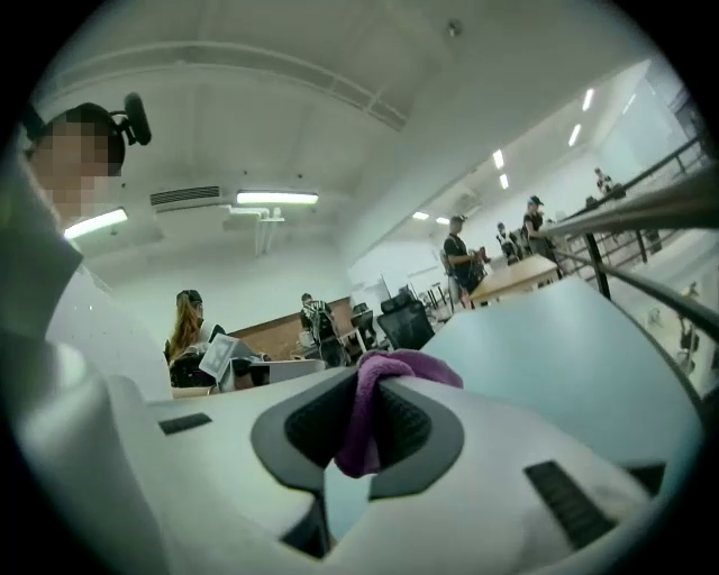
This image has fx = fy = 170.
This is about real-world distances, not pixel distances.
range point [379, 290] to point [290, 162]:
375 cm
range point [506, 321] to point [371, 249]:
336 cm
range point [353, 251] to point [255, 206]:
236 cm
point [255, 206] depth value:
242 cm
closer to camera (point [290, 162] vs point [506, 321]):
point [506, 321]
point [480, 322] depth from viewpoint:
84 cm
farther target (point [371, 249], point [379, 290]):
point [379, 290]
